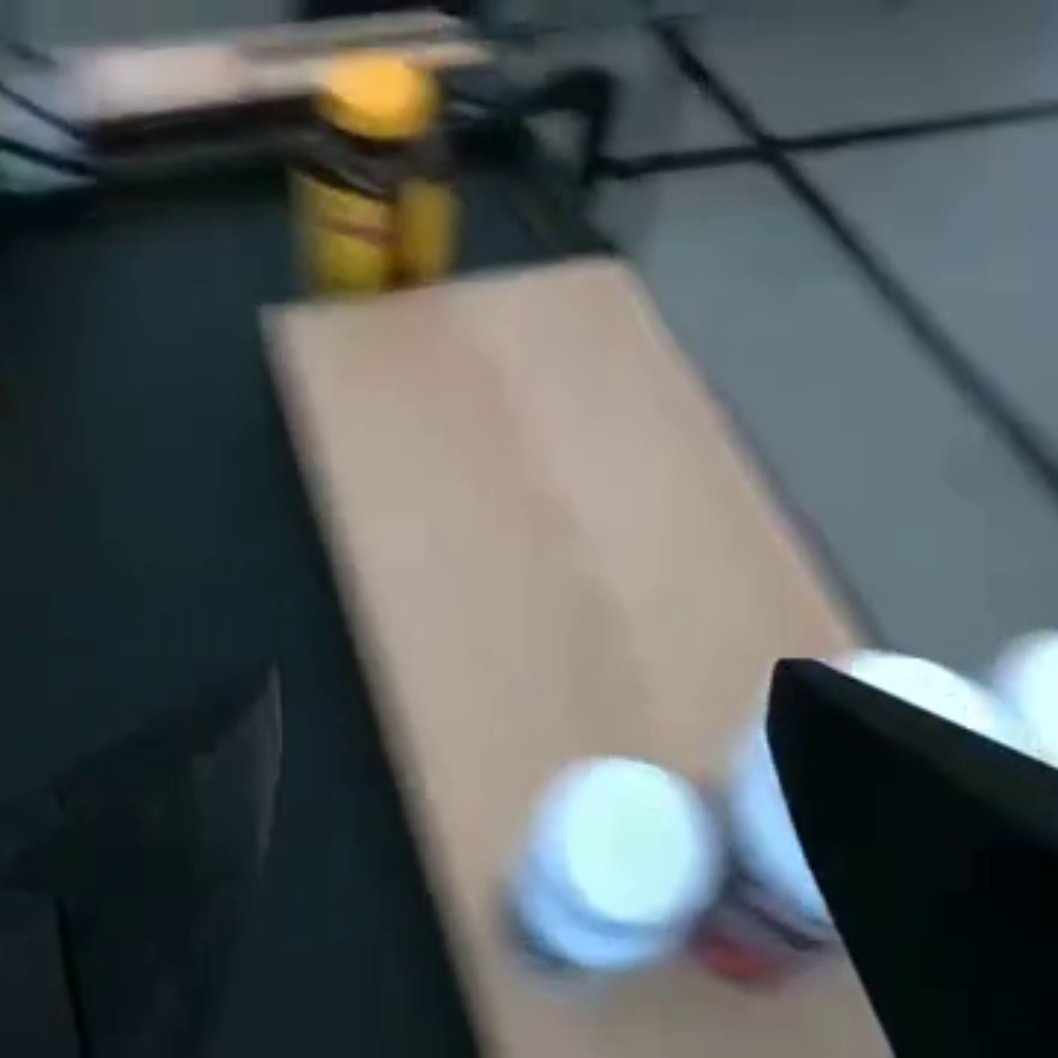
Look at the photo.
If this photo were mirrored by mistake, on which side of the white bottle seen at (618, 868) would the small bottle seen at (377, 207) appear, right or left?
a. left b. right
Answer: b
In standard image coordinates, where y grows downward, which of the small bottle seen at (377, 207) or the white bottle seen at (618, 868) has the larger y value?
a. the small bottle b. the white bottle
Answer: b
Measuring distance in pixels from the image's bottom edge, which of the white bottle seen at (618, 868) or the small bottle seen at (377, 207) is closer?
a. the white bottle b. the small bottle
Answer: a
Which of the white bottle seen at (618, 868) or the small bottle seen at (377, 207) could a straight wire from the camera reach only using the longer length?
a. the small bottle b. the white bottle
Answer: a
If the camera were pointing due north, would the small bottle seen at (377, 207) be east or west of the white bottle seen at (618, 868)?
a. east b. west
Answer: b
